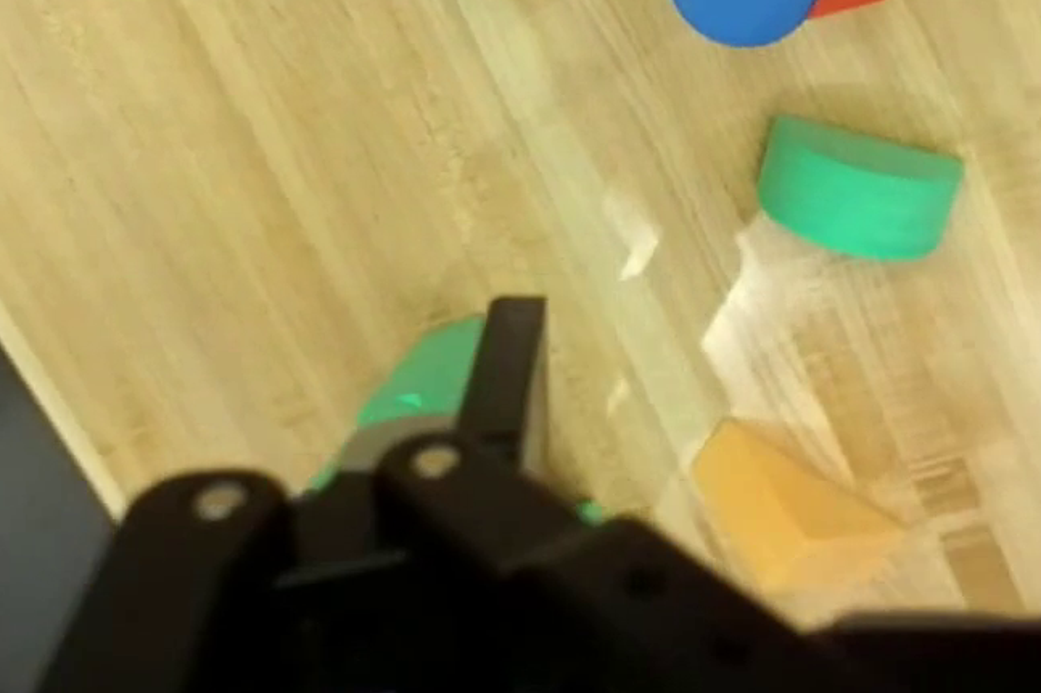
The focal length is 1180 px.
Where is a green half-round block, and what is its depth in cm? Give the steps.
Location: (856, 192)
Opposite edges: (761, 170), (946, 218)
Span in pixels = √((946 − 761)² + (218 − 170)²) = 191 px
Actual span ≈ 7.8 cm
Distance = focal length × actual span / span in pixels = 1180 × 7.8 / 191 = 48.2 cm
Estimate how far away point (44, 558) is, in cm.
268.2
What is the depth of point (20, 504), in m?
2.624
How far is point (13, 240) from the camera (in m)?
0.643
